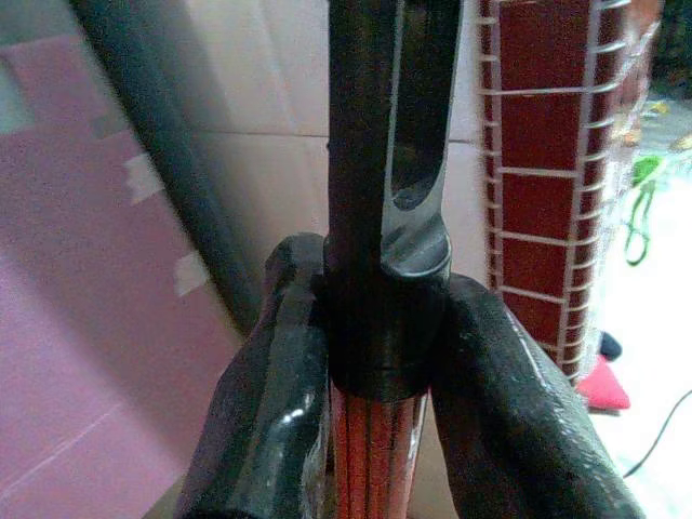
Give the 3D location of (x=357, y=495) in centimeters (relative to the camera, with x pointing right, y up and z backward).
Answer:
(0.2, -6.0, -11.1)

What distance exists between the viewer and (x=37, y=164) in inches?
12.40

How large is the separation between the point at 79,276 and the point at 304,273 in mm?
339

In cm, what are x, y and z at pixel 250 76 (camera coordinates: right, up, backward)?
(-8.4, 15.4, -37.5)

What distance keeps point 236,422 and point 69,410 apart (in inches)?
15.25

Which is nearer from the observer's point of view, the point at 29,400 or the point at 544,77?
the point at 544,77

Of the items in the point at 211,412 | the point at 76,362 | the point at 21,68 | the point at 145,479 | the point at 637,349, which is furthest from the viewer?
the point at 637,349

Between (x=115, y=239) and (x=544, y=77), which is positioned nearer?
(x=544, y=77)

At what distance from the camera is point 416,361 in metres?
0.078

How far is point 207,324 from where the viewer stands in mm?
460

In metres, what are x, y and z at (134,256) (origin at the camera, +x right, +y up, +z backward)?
(-0.187, 0.000, -0.385)

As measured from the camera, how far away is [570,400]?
2.33 inches

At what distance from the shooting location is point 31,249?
32.1cm

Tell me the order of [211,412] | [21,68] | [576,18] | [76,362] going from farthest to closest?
[76,362]
[21,68]
[576,18]
[211,412]

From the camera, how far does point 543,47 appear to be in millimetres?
226

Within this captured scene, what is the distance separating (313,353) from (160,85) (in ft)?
1.438

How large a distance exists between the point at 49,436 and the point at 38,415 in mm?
22

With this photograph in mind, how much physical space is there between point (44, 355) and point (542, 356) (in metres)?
0.385

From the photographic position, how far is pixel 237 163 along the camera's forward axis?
46.3cm

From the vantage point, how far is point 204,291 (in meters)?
0.451

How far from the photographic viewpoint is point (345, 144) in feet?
0.197

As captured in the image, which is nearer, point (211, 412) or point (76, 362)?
point (211, 412)

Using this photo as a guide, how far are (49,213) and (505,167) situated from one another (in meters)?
0.325
